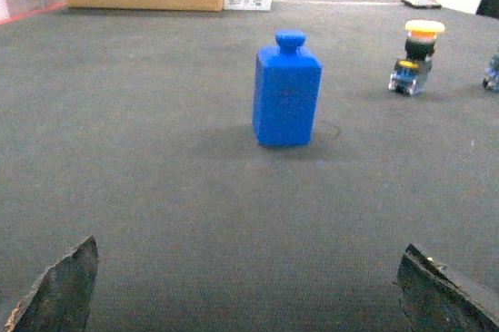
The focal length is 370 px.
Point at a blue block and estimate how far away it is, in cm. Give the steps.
Position in the image: (287, 74)
Endpoints: (282, 145), (292, 30)
Size in pixels = √((292 − 282)² + (145 − 30)²) = 115 px
Real size ≈ 9.5 cm
Depth = focal length × real size / size in pixels = 370 × 9.5 / 115 = 30.6 cm
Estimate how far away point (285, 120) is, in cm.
31.2
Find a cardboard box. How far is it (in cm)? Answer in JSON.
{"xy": [257, 1], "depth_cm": 109.0}
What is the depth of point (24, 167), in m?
0.292
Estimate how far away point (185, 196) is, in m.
0.262
